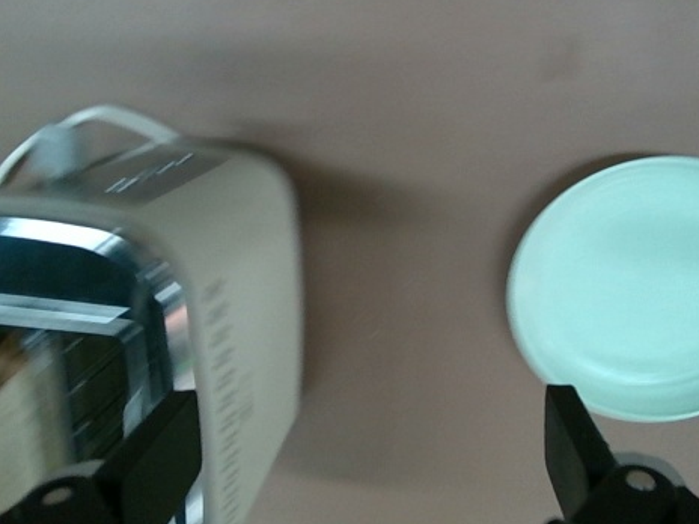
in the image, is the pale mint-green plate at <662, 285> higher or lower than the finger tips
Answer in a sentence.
The pale mint-green plate at <662, 285> is higher in the image.
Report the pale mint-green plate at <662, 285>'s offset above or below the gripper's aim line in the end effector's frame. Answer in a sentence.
It's 3.6 centimetres down in the gripper's frame.
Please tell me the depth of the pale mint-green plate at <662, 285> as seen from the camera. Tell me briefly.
Close to 41.8 centimetres.
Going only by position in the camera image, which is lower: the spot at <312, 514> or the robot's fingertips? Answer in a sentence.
In the camera image, the spot at <312, 514> appears lower than the robot's fingertips.
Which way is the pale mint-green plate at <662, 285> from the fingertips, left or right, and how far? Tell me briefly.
18.9 centimetres right.
